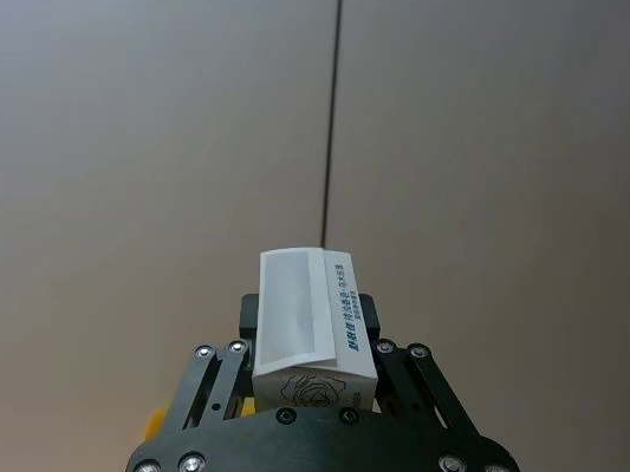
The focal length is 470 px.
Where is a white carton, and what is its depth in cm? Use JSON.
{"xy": [313, 355], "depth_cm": 13.2}
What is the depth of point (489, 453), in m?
0.111
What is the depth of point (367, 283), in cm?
43.8
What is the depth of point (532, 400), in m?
0.472
